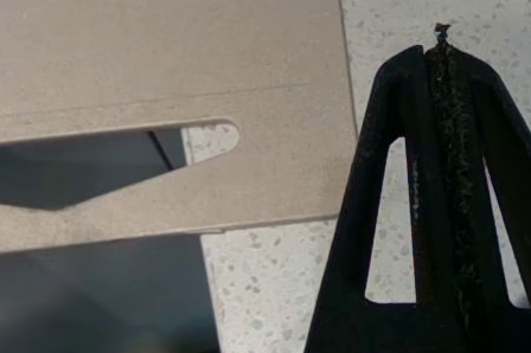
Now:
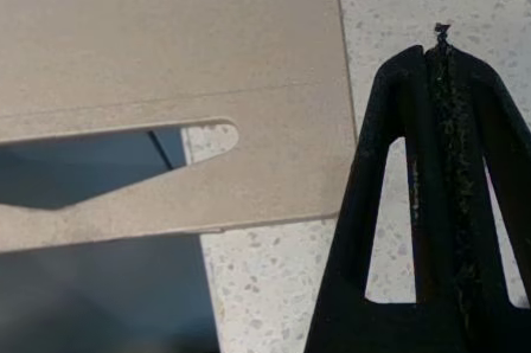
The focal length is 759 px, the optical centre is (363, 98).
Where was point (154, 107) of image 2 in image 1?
[155, 106]
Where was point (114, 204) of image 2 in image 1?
[114, 204]
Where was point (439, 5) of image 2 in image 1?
[440, 5]
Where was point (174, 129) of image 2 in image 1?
[175, 129]
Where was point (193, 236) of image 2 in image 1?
[194, 236]
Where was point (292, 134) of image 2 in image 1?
[292, 134]
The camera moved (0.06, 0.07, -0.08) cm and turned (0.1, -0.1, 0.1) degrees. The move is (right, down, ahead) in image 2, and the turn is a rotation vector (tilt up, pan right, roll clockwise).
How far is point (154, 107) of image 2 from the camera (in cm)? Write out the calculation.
In image 1: (155, 106)
Lens distortion: small
With the camera's turn undone = (155, 106) rotated by (-0.1, 0.1, -0.1) degrees = (156, 108)
Shift in x = 156 - 154 = 2 px, too small to triangulate
Depth ≈ 32.2 cm
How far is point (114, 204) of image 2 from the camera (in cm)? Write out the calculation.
In image 1: (114, 204)
Lens distortion: small
With the camera's turn undone = (114, 204) rotated by (-0.1, 0.1, -0.1) degrees = (116, 206)
Shift in x = 116 - 114 = 2 px, too small to triangulate
Depth ≈ 30.8 cm
